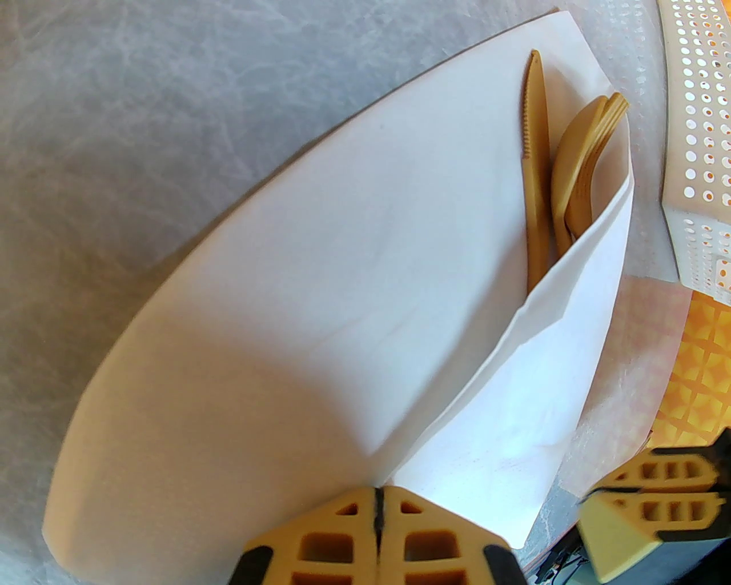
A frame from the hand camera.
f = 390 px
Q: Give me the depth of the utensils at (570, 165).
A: about 8.9 cm
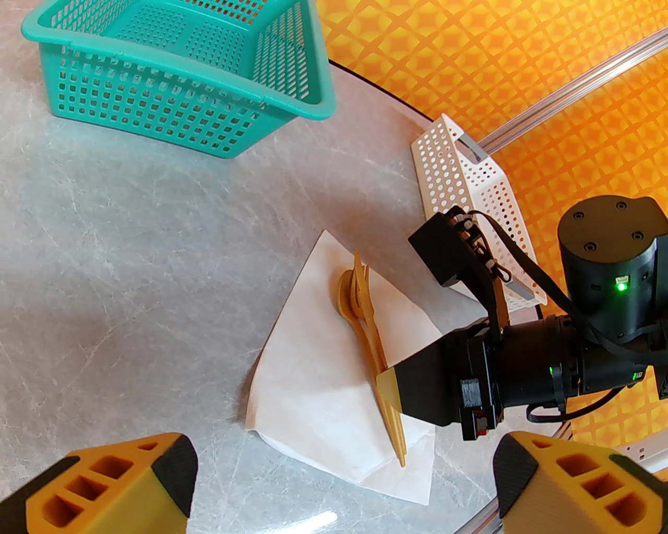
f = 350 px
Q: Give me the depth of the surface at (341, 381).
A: about 27.9 cm
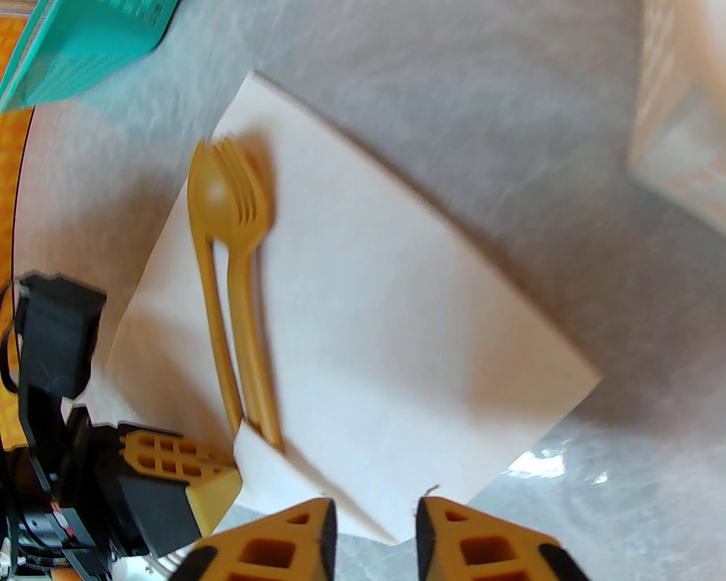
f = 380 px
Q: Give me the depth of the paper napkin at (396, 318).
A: about 13.6 cm
